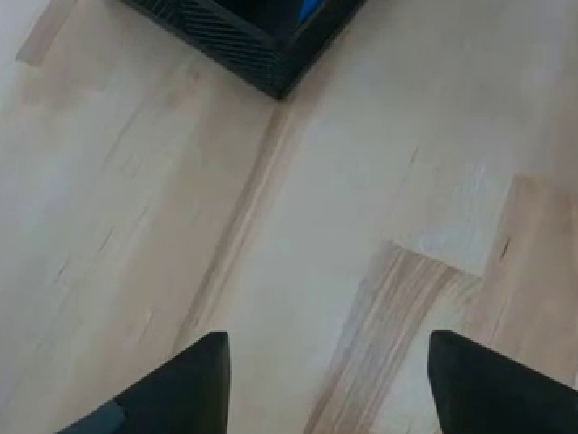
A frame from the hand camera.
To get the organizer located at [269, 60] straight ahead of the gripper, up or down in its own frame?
Up

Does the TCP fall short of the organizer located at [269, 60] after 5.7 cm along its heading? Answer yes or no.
Yes

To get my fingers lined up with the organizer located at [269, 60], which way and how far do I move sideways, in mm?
Left: 16 mm

